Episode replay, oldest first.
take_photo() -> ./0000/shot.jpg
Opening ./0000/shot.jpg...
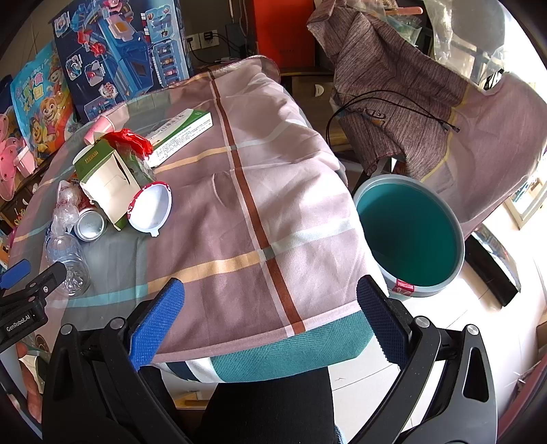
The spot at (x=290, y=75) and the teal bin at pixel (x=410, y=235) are 58 cm apart.
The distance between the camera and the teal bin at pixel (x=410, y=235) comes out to 40 cm.
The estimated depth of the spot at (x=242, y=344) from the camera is 15 cm.
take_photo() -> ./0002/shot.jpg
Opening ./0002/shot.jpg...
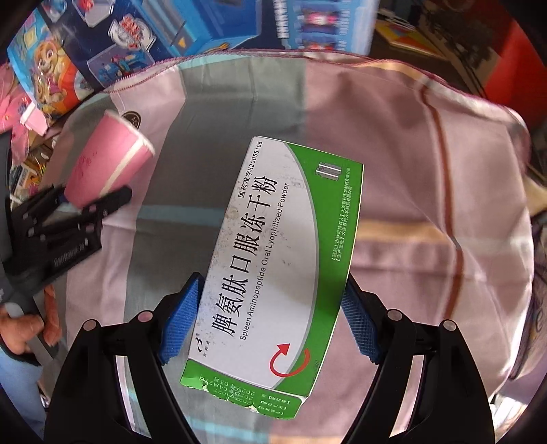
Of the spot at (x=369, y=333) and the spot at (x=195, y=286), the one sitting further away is the spot at (x=195, y=286).
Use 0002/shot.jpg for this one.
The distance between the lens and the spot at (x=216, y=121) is 20 cm.
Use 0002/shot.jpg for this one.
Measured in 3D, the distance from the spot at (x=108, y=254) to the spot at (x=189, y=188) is 12 cm.
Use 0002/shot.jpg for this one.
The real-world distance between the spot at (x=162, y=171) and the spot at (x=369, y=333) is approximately 21 cm.
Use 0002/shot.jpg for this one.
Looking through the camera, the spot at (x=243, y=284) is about 10 cm away.
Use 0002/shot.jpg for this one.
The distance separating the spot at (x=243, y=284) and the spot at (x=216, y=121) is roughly 17 cm.
